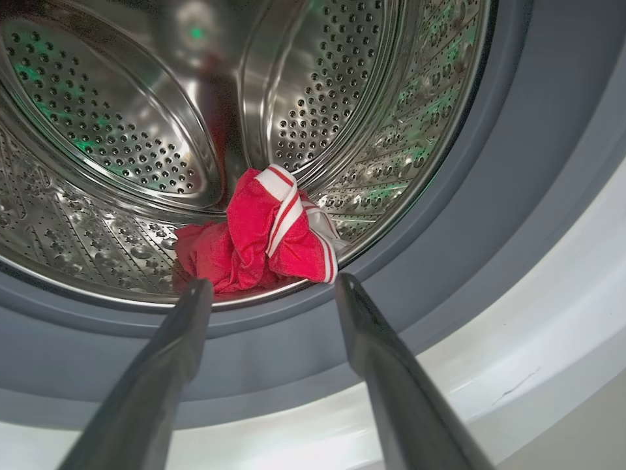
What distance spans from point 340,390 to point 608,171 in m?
0.15

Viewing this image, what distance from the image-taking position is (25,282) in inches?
6.59

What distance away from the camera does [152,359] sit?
0.07 metres

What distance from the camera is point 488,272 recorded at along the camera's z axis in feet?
0.48

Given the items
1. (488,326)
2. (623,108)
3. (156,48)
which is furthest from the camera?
(156,48)

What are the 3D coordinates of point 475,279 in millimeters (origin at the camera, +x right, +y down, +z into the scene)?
(73, 20, 152)

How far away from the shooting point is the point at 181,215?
483 millimetres

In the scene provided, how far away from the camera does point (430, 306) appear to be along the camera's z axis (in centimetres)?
16.7

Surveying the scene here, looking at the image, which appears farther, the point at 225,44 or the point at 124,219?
the point at 124,219

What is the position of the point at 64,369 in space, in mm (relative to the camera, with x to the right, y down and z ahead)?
(-128, 70, 151)

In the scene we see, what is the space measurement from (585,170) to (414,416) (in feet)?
0.36

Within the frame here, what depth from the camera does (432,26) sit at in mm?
347

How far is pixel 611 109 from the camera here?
10.4 centimetres

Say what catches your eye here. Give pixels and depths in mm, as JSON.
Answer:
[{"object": "perforated steel drum", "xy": [93, 130], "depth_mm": 398}]

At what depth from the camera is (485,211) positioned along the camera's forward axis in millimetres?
158

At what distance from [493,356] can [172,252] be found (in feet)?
1.20

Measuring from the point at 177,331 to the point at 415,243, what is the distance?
0.497 feet
